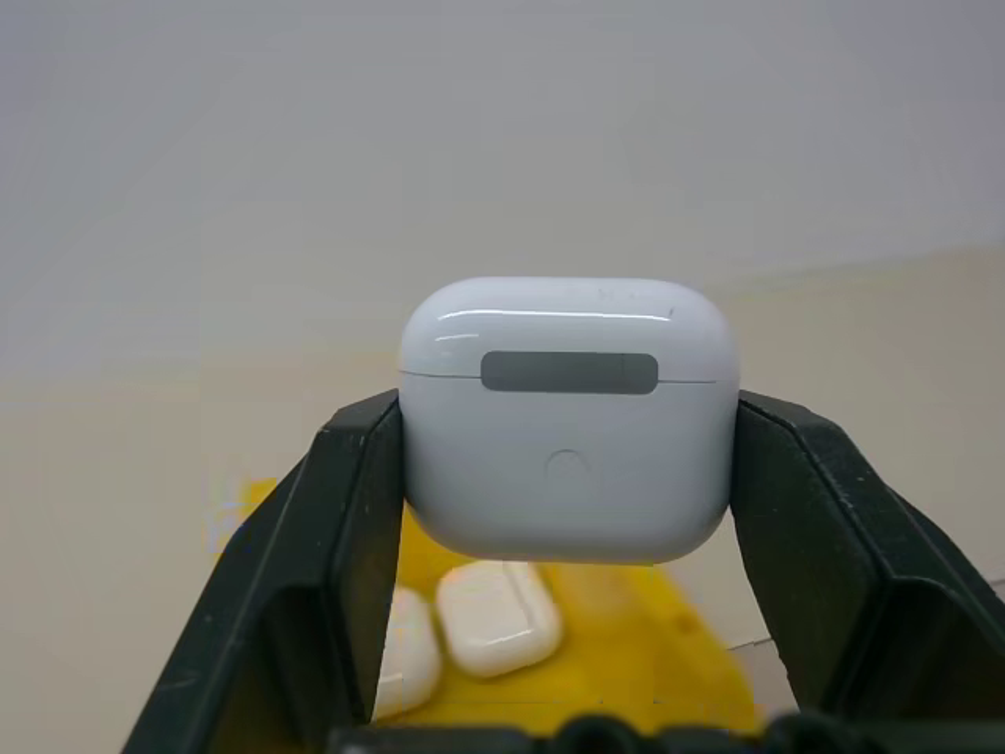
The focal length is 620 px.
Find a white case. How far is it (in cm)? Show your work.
Pixel: (570, 401)
Edge pixels: (404, 420), (734, 420)
Span in the image = 734 − 404 = 330 px
Actual span ≈ 4.7 cm
Depth = focal length × actual span ÷ span in the image = 620 × 4.7 ÷ 330 = 8.8 cm
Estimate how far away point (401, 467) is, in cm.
9.3
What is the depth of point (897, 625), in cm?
6.1
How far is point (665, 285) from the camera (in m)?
0.089
